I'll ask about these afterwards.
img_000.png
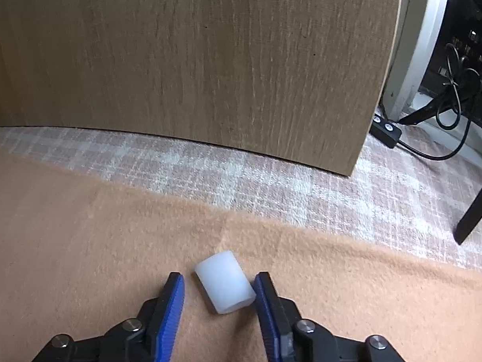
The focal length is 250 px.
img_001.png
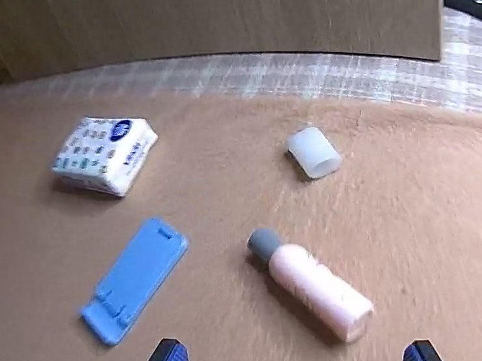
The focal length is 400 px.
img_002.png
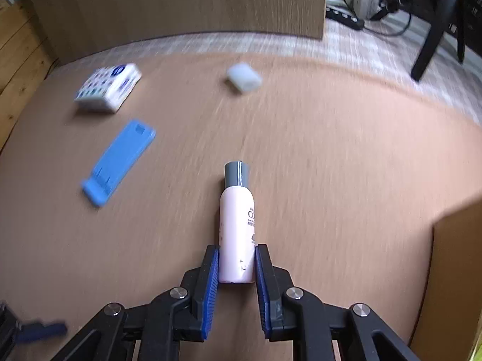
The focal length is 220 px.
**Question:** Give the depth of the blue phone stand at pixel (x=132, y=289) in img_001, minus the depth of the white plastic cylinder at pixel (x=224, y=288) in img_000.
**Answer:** 101 mm

